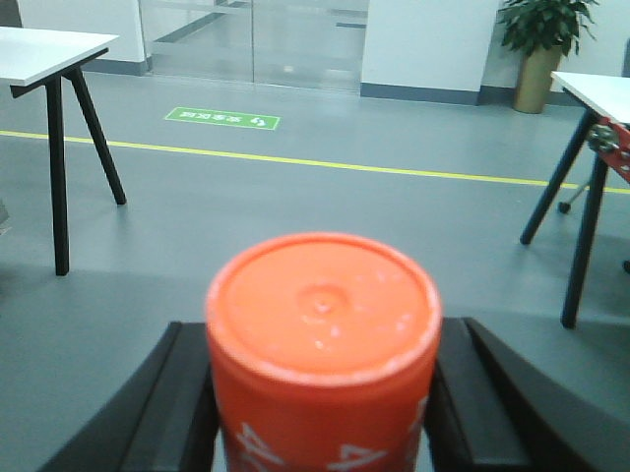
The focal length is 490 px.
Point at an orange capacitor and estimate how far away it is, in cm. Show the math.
Position in the image: (323, 305)
Opposite edges: (210, 352), (437, 352)
Size in pixels = 437 − 210 = 227 px
Real size ≈ 4.0 cm
Depth = focal length × real size ÷ size in pixels = 490 × 4.0 ÷ 227 = 8.6 cm
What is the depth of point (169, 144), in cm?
293.9
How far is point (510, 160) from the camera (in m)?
3.022
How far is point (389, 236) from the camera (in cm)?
215.0
